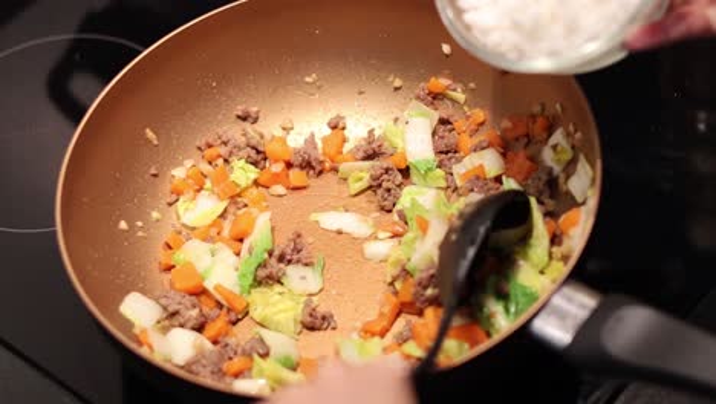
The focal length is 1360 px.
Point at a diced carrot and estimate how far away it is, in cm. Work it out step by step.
Position in the image: (383, 317)
Edge pixels: (371, 335), (397, 299)
Apparent size = sqrt((397 - 371)**2 + (335 - 299)**2) = 44 px
Actual size ~ 2.2 cm
Distance from the camera = focal length * actual size / apparent size = 1360 * 2.2 / 44 = 68.0 cm
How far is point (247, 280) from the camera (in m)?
0.697
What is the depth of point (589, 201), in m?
0.648
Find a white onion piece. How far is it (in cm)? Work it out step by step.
Position in the image: (580, 181)
Edge pixels: (579, 202), (583, 155)
Apparent size = sqrt((583 - 579)**2 + (202 - 155)**2) = 47 px
Actual size ~ 2.3 cm
Distance from the camera = focal length * actual size / apparent size = 1360 * 2.3 / 47 = 66.6 cm
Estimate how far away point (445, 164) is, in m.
0.726
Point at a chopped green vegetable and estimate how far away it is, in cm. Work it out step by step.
Position in the image: (254, 251)
Edge pixels: (242, 293), (268, 211)
Apparent size = sqrt((268 - 242)**2 + (293 - 211)**2) = 86 px
Actual size ~ 4.4 cm
Distance from the camera = focal length * actual size / apparent size = 1360 * 4.4 / 86 = 69.6 cm
